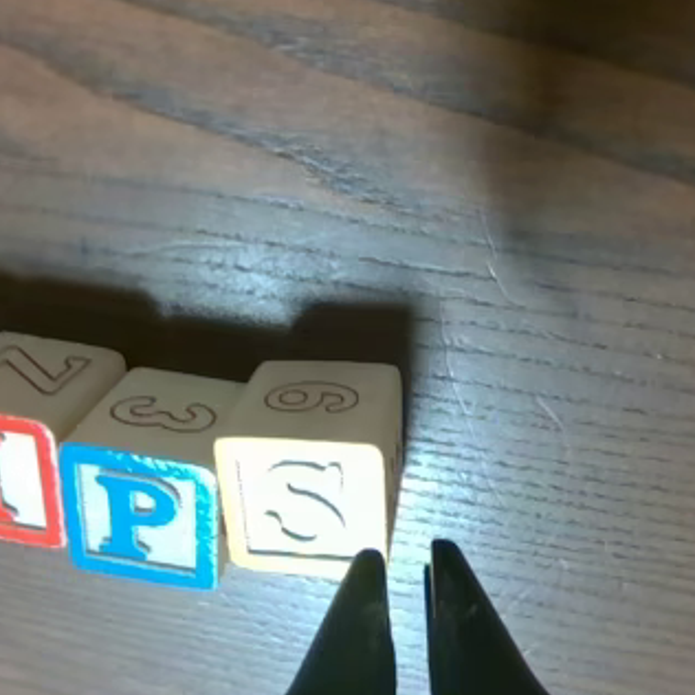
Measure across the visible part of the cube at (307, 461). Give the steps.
True size ~ 4.1 cm
Edges: (303, 573), (312, 360)
Apparent size = sqrt((312 - 303)**2 + (573 - 360)**2) = 213 px
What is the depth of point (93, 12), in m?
0.125
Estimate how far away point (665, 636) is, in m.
0.169
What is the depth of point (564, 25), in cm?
11.7
